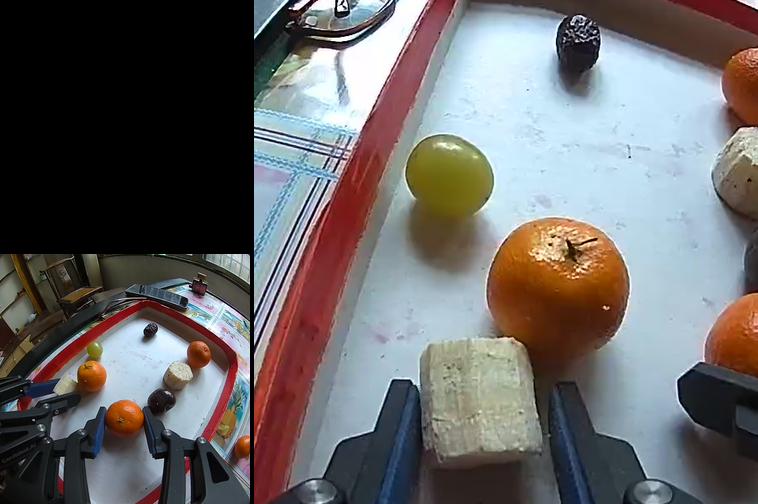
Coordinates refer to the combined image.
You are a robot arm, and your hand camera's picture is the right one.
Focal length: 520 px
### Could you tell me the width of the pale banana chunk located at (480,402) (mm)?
Approximately 25 mm.

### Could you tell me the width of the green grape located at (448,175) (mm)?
Approximately 26 mm.

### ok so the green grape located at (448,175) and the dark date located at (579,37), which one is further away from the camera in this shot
The dark date.

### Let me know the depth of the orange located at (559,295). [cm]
Approximately 11.6 cm.

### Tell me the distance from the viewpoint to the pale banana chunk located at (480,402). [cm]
Approximately 10.5 cm.

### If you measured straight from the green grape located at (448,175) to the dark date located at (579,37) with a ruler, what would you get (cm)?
Approximately 9.2 cm.

